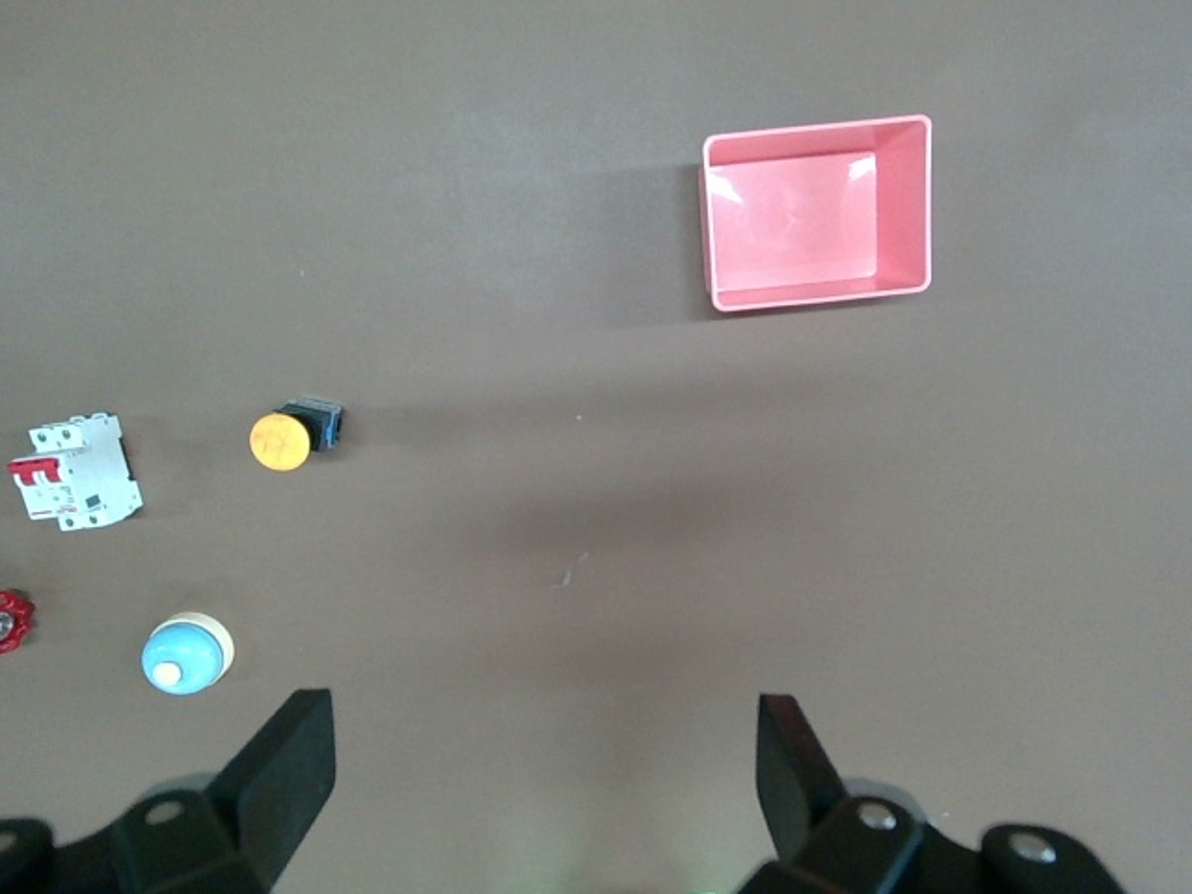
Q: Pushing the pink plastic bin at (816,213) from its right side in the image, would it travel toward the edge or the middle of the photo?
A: the middle
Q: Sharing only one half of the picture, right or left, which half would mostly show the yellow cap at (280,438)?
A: left
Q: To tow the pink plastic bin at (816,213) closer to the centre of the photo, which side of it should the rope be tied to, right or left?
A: left
